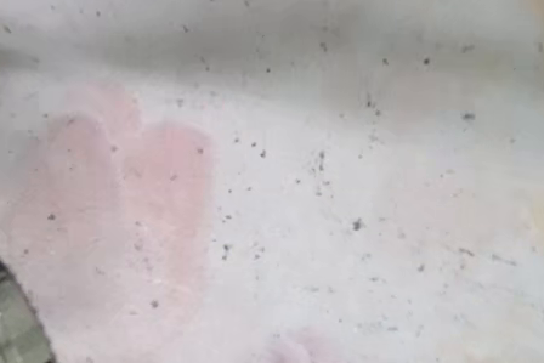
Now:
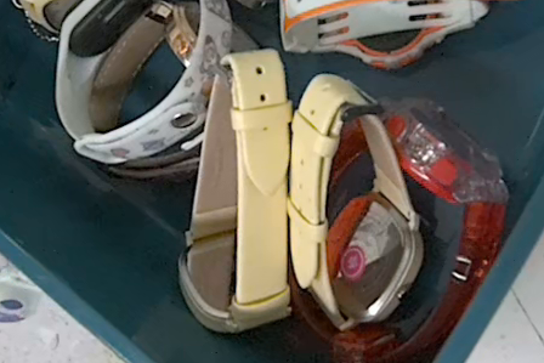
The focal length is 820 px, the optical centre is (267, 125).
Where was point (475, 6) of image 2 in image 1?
out of view
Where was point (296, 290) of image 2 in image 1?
out of view
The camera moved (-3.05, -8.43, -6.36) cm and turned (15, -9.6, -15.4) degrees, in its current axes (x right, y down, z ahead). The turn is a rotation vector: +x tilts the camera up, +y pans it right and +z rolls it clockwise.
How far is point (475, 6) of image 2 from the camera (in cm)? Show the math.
Match in image 1: out of view, so can't triangulate
Depth by eye ≈ 24.4 cm
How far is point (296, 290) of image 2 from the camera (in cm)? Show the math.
Match in image 1: out of view, so can't triangulate
Depth by eye ≈ 24.3 cm
